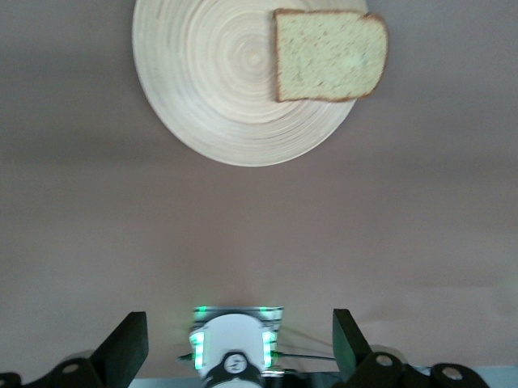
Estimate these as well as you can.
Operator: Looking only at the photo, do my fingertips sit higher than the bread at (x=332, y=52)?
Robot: Nope.
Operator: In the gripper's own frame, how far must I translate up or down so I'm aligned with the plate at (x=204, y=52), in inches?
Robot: Go 9.1 inches up.
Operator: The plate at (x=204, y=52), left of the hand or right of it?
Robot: Easy: left.
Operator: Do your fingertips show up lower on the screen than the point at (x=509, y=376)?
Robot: Nope.
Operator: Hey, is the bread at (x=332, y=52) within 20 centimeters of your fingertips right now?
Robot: nope
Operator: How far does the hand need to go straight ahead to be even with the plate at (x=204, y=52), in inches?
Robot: Roughly 10.7 inches.
